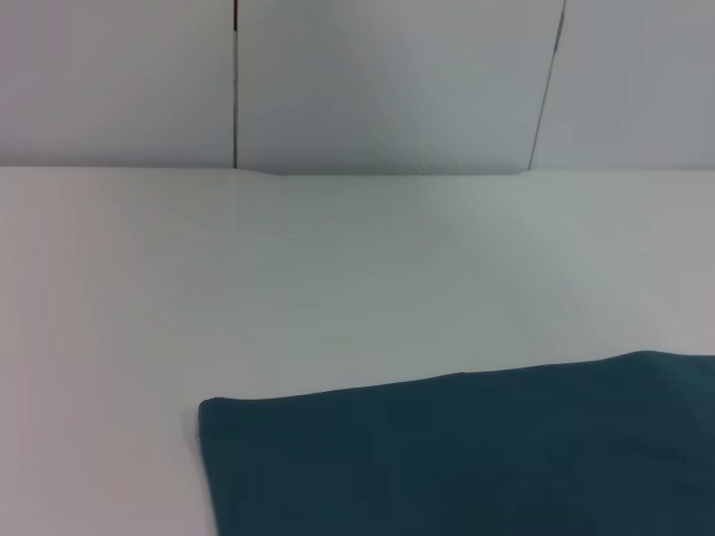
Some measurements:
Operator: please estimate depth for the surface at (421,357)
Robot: around 19.3 inches
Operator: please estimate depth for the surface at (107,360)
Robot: around 17.9 inches
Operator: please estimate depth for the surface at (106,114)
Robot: around 29.4 inches
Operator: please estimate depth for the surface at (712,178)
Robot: around 36.6 inches
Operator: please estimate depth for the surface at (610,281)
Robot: around 24.7 inches
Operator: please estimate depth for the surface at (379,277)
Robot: around 23.5 inches
